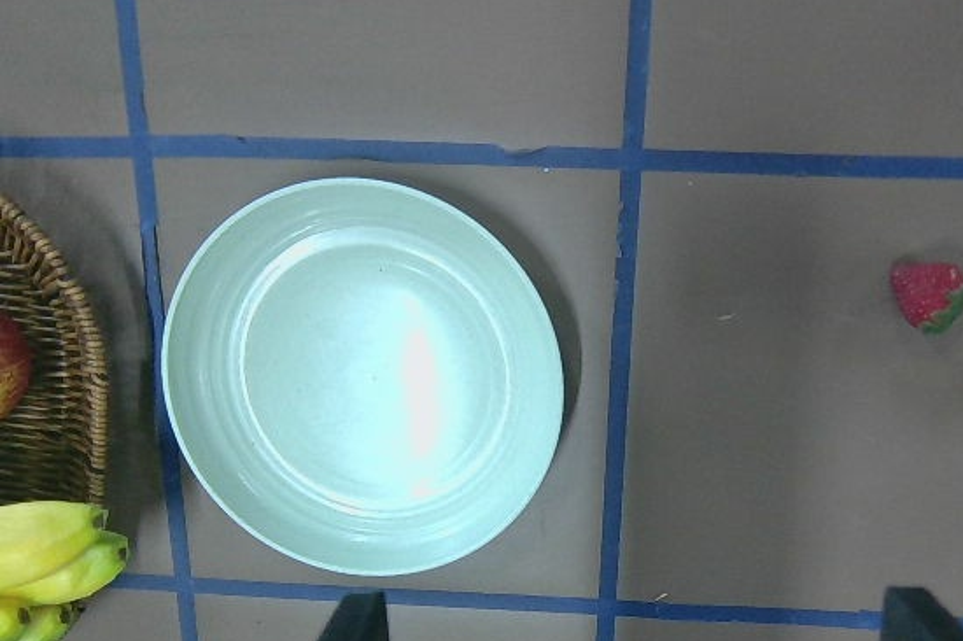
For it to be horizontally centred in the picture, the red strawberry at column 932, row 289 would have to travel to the left.
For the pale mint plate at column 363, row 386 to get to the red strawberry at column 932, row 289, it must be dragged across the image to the right.
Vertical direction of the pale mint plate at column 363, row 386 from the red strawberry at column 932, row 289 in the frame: down
